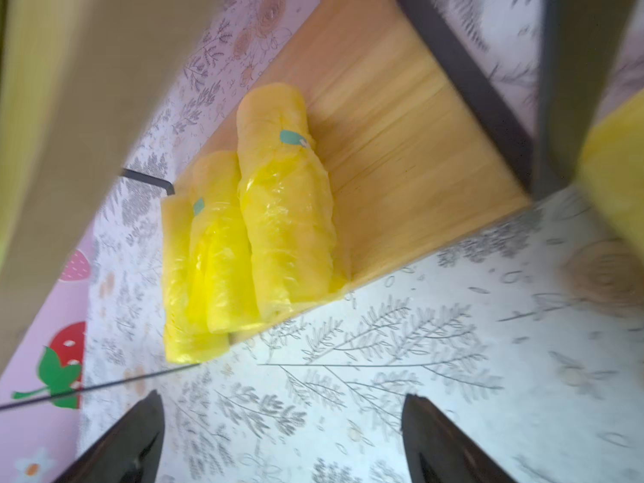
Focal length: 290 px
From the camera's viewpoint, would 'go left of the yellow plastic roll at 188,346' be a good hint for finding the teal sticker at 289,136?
no

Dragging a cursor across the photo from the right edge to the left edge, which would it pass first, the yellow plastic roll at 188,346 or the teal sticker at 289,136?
the teal sticker

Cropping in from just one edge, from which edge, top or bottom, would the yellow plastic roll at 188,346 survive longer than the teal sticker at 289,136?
top

